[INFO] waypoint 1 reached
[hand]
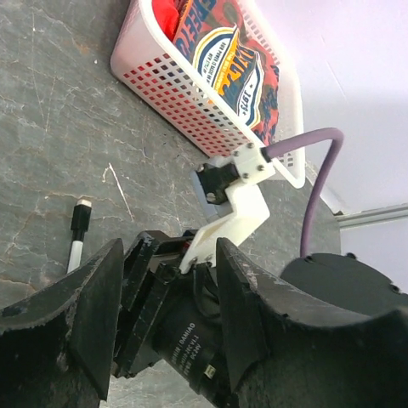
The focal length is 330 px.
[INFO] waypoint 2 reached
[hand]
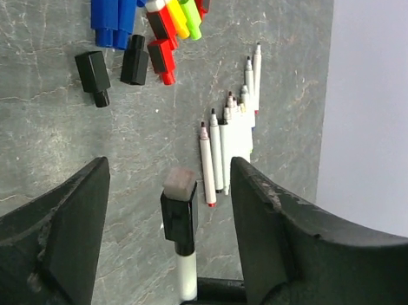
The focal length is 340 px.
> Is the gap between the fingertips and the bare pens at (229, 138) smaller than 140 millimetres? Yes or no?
No.
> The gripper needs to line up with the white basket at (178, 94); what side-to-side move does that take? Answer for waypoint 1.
9 millimetres to the right.
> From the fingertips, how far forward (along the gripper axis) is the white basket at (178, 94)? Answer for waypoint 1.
Around 254 millimetres.
